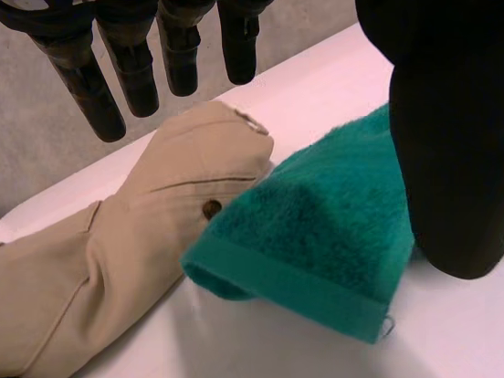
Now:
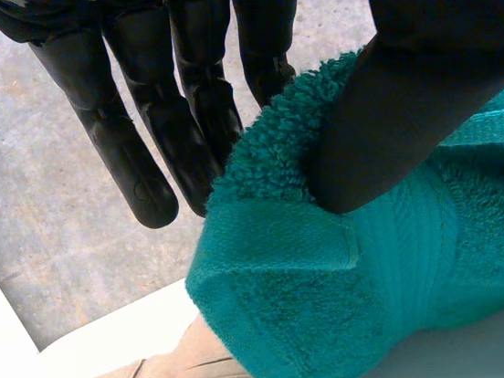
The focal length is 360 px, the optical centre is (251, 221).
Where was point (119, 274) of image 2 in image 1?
[66, 139]
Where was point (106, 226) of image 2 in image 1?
[41, 87]
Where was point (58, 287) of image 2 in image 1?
[3, 154]
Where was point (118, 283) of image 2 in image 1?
[67, 148]
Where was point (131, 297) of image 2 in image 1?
[84, 161]
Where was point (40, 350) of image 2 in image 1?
[0, 216]
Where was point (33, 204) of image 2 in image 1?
out of view
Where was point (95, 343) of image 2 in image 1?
[54, 205]
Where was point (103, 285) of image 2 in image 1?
[51, 151]
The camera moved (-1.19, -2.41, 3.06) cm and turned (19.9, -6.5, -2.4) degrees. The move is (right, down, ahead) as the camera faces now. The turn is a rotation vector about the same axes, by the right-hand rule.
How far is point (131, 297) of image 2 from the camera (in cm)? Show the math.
Same point in image 1: (84, 161)
Lens distortion: small
With the camera's turn undone = (84, 161) rotated by (-19.9, 6.5, 2.4) degrees = (132, 281)
Disparity in y = 281 - 297 = -16 px
Pixels from centre = 281 - 221 = 60 px
Depth = (focal length * move down - pixels from centre * move ahead) / disparity = (360 * (-2.41) - 60 * 3.06) / (-16) = (-867.6 - 183.6) / (-16) = -1051.2 / (-16) = 65.7 cm
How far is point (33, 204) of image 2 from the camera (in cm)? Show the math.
Same point in image 1: out of view, so can't triangulate
Estimated depth ~ 60.3 cm
